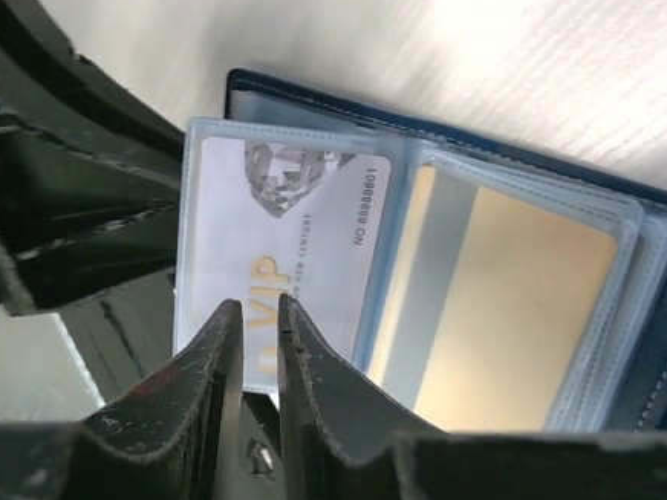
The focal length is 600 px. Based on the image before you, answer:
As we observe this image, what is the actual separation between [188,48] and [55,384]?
267 mm

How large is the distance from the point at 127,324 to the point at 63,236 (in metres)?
0.146

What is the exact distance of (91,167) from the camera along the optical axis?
0.166m

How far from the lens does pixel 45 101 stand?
15.1 centimetres

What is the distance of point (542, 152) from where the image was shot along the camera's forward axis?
0.517 feet

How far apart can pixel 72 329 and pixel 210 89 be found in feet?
0.633

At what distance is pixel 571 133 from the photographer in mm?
152

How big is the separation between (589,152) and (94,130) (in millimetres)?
129

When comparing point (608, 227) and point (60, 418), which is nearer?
point (608, 227)

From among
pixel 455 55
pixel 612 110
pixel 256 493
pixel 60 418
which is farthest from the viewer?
pixel 60 418

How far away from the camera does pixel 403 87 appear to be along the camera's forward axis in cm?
17.8

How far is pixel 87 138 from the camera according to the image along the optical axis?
15.7cm

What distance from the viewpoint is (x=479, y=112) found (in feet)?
0.542

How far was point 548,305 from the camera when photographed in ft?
0.523

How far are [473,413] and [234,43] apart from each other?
15.0 cm

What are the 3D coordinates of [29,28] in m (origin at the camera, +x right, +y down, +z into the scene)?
(-0.086, -0.063, 0.160)

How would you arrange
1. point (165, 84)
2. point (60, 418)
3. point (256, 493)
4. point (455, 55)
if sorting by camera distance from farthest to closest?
point (60, 418)
point (256, 493)
point (165, 84)
point (455, 55)

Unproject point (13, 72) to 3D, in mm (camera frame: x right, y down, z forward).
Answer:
(-82, -46, 145)

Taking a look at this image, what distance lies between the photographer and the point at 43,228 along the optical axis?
172 millimetres

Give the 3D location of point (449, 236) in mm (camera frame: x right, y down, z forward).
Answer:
(32, -4, 173)

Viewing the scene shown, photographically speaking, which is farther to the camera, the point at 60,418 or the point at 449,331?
the point at 60,418

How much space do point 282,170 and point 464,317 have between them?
0.067 m

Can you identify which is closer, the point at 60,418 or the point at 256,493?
the point at 256,493
